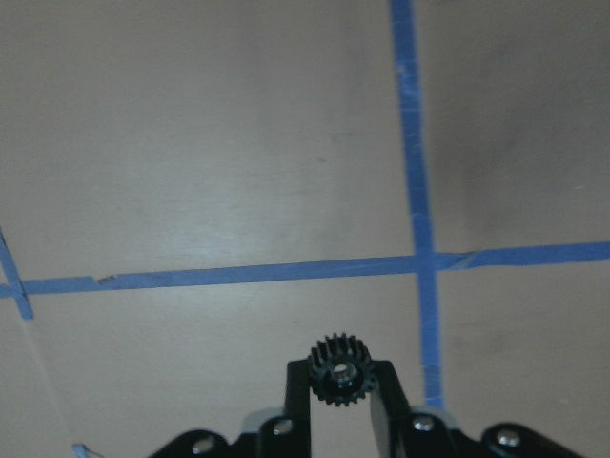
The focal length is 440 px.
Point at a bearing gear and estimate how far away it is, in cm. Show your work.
Position in the image: (341, 374)
Edges: (333, 335), (348, 404)
Apparent size = sqrt((348 - 333)^2 + (404 - 335)^2) = 71 px
Actual size: about 2.2 cm
Distance from the camera = focal length * actual size / apparent size = 440 * 2.2 / 71 = 13.6 cm
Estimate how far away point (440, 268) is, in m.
0.228
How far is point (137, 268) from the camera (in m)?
0.256
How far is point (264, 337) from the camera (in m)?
0.259
